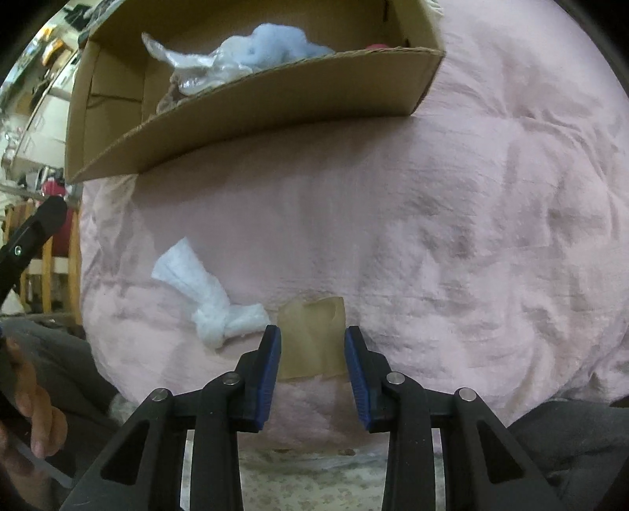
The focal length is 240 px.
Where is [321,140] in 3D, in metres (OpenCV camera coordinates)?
(0.006, -0.084, 0.139)

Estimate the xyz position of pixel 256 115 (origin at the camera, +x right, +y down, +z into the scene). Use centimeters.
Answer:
(-3.3, -9.4, 12.0)

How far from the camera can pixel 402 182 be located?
4.69 inches

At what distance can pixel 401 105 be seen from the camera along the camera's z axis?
0.365 feet

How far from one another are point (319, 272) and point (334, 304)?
2.1 cm

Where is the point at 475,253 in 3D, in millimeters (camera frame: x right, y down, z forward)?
(84, -10, 104)

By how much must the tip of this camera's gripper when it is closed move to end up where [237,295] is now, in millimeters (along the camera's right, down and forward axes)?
(-50, -21, 21)

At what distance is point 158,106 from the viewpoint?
6.43 inches

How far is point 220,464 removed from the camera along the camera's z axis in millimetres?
38

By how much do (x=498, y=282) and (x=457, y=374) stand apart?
0.05 metres

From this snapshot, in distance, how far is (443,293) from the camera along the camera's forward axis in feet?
0.35

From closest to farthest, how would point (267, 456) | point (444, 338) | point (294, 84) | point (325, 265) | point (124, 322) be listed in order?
point (294, 84)
point (444, 338)
point (325, 265)
point (267, 456)
point (124, 322)

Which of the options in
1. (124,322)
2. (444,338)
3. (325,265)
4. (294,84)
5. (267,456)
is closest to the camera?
(294,84)

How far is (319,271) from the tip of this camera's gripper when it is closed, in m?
0.04

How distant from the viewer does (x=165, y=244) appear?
17.6 cm

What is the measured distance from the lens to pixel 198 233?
165 millimetres

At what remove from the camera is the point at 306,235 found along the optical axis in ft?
0.45

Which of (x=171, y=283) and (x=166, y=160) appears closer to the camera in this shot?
(x=171, y=283)

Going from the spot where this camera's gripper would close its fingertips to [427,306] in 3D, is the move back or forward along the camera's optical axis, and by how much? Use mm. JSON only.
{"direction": "back", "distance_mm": 20}

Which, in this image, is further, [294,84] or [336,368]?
[336,368]

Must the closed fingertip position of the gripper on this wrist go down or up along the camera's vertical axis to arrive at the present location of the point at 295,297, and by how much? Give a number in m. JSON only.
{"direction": "up", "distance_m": 0.023}

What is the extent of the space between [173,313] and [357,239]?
5.85 inches

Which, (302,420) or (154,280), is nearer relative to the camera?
(302,420)

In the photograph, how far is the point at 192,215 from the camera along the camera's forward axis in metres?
0.17

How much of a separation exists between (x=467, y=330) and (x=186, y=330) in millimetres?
182

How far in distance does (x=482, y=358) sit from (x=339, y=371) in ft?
0.26

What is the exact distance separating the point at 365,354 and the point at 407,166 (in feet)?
0.33
